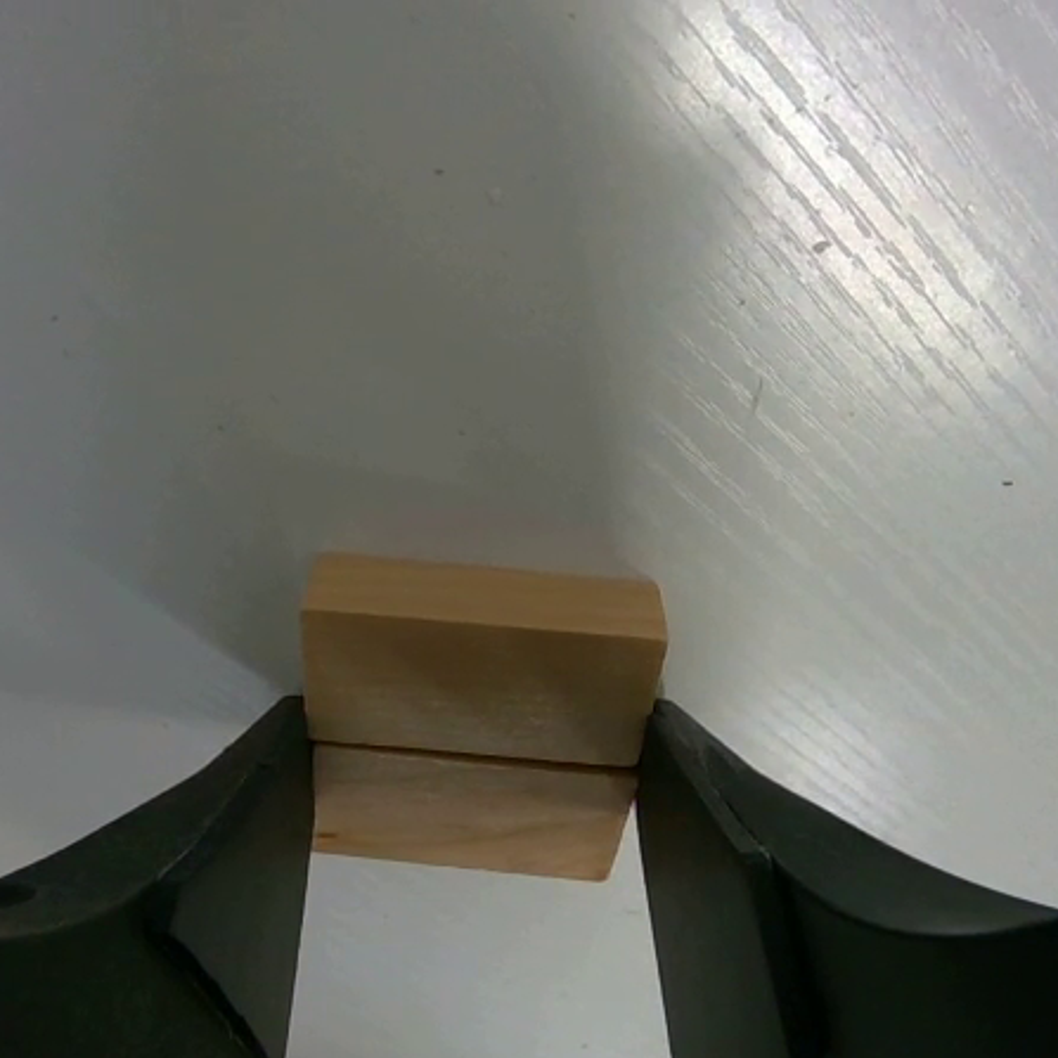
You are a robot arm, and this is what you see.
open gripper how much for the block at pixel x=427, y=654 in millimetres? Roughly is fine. 28 millimeters
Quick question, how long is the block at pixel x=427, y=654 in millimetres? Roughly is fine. 50 millimeters
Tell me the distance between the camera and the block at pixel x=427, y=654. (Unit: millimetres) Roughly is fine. 130 millimeters
